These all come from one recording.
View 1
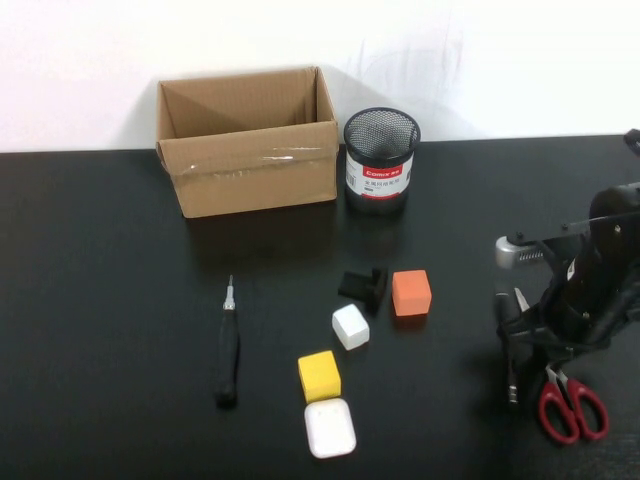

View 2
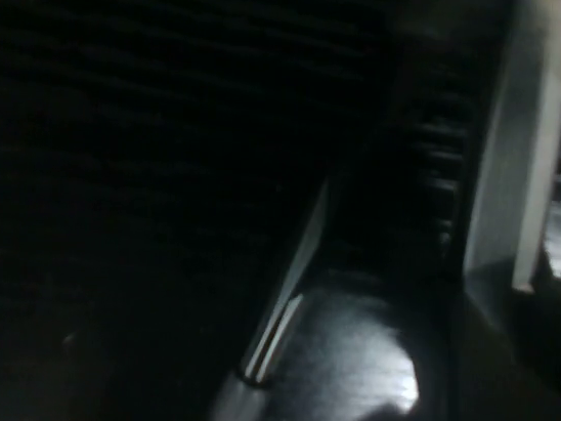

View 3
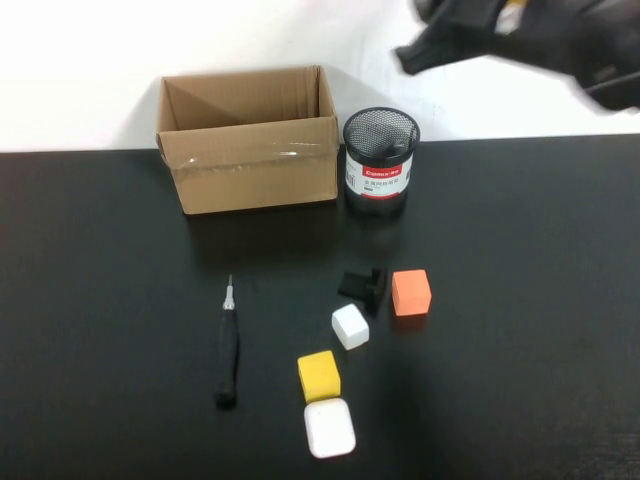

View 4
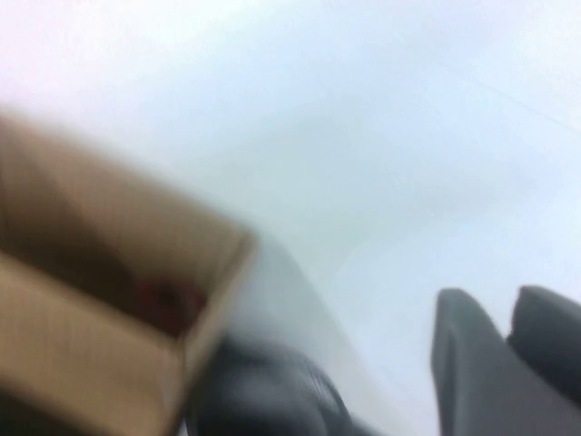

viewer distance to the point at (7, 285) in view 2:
140 millimeters
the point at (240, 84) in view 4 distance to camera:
316 millimeters
